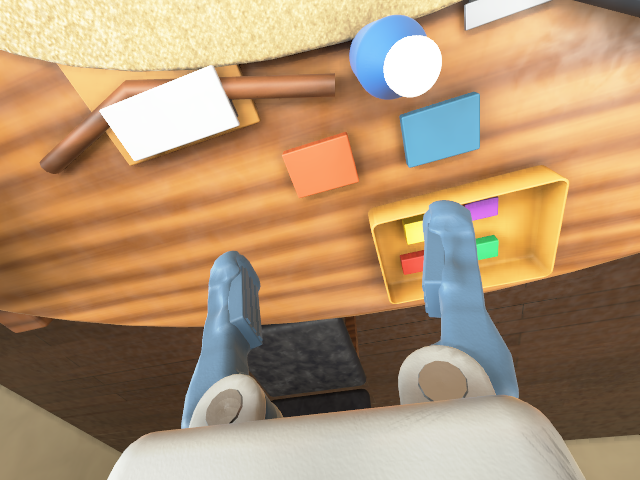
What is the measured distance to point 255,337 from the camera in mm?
99

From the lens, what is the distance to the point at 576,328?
1.680 meters

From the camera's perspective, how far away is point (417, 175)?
0.361 m

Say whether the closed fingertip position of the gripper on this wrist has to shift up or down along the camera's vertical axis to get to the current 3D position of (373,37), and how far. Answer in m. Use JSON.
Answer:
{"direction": "up", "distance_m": 0.136}

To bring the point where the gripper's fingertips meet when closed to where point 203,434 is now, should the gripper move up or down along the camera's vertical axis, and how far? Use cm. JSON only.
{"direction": "down", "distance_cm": 3.1}

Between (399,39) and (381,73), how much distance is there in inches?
1.01

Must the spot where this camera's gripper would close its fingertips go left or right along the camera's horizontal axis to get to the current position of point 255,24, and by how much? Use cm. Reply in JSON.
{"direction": "left", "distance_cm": 6.7}

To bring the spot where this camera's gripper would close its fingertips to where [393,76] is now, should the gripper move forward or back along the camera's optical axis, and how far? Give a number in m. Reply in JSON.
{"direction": "forward", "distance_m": 0.029}

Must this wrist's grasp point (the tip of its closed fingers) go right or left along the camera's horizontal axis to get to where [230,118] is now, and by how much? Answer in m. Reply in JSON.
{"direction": "left", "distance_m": 0.103}

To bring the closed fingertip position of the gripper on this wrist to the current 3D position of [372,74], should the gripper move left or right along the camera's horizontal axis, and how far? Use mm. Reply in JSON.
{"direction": "right", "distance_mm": 29}

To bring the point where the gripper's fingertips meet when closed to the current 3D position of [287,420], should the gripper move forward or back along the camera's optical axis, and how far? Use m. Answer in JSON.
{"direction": "back", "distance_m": 0.074}

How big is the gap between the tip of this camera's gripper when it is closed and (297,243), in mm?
308

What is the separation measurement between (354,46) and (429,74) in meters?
0.117

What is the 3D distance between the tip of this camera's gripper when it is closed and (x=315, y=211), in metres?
0.276

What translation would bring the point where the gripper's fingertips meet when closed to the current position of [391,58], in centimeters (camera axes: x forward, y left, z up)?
(2.5, -3.1, 9.7)

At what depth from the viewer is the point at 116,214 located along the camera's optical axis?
41.0cm

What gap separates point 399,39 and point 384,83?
0.032 m

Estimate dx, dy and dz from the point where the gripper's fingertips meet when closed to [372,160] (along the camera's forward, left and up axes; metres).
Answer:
(0.229, -0.058, 0.101)

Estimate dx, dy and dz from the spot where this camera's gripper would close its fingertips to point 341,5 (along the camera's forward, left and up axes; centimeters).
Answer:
(13.5, -1.3, 21.5)

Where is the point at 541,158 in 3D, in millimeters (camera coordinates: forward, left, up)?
(343, -266, 98)
